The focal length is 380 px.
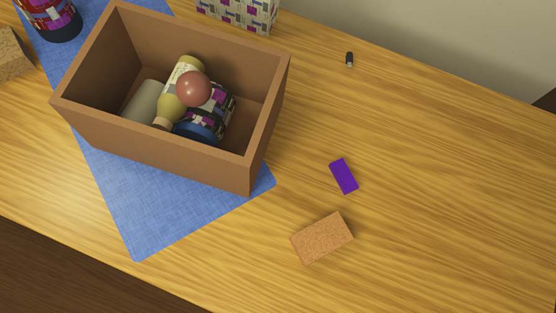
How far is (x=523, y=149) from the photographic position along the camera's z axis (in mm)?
764

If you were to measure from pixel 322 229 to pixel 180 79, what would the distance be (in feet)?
1.091

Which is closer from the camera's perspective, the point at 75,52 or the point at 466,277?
the point at 466,277

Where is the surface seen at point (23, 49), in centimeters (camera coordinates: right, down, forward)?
(-47.8, -20.1, 72.2)

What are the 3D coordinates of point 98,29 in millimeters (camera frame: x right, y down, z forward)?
(-275, -194, 589)

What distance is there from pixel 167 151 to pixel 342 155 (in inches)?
12.90

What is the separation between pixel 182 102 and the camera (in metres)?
0.593

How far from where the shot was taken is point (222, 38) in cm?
60.0

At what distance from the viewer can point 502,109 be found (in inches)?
31.22

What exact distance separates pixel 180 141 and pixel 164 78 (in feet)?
0.898

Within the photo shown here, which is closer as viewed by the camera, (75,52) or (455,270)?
(455,270)

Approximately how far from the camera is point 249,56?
62.1 cm

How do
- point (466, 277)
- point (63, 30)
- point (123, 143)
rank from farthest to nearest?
point (63, 30), point (466, 277), point (123, 143)

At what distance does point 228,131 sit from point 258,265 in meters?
0.252

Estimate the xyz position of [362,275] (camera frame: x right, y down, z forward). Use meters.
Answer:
(0.143, 0.202, 0.655)

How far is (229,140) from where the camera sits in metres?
0.721

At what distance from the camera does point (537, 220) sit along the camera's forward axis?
0.713 metres

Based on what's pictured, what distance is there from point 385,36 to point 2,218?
1390 millimetres

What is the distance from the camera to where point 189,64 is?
63.5cm

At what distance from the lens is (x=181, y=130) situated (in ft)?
2.128

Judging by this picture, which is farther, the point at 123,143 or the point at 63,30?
the point at 63,30

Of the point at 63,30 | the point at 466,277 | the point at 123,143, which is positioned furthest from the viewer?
the point at 63,30

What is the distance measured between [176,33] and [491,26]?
2.323 feet
